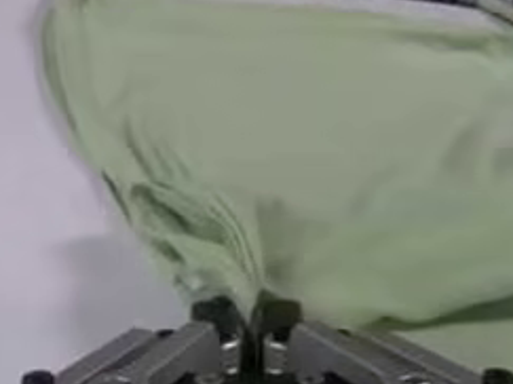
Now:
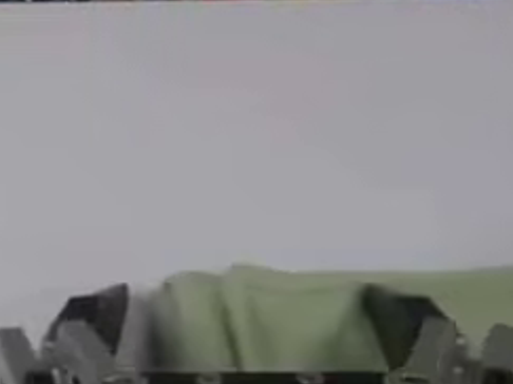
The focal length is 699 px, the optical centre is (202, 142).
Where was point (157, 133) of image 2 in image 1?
[8, 41]
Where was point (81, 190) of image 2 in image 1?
out of view
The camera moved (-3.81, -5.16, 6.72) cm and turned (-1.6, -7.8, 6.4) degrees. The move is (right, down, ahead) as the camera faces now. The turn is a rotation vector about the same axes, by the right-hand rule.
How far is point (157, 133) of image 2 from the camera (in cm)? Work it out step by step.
Match in image 1: (8, 41)
Lens distortion: small
Corrected for the turn = (8, 41) rotated by (1.6, 7.8, -6.4) degrees = (96, 41)
Parallax in y = 41 - 133 = -92 px
Pixels from centre = 41 - 142 = -101 px
Depth = (focal length × move down - pixels from centre × move ahead) / parallax = (699 × (-5.16) - (-101) × 6.72) / (-92) = (-3606.84 - (-678.72)) / (-92) = -2928.12 / (-92) = 31.8 cm
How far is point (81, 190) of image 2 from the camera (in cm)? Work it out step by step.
Match in image 1: out of view, so can't triangulate
Depth ≈ 28.3 cm
